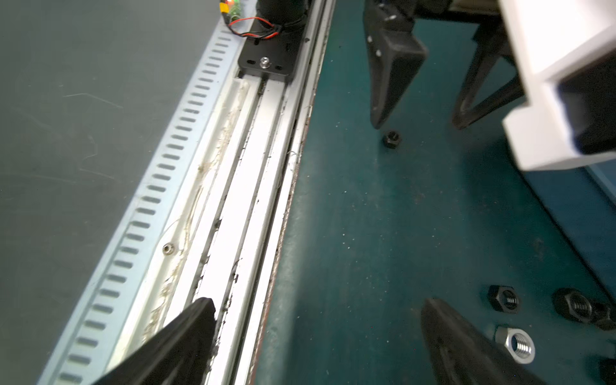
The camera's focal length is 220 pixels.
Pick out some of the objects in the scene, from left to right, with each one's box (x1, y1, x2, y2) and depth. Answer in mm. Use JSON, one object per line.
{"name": "slotted white metal strip", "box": [38, 21, 243, 385], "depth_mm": 166}
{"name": "black hex nut", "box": [488, 285, 521, 313], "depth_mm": 200}

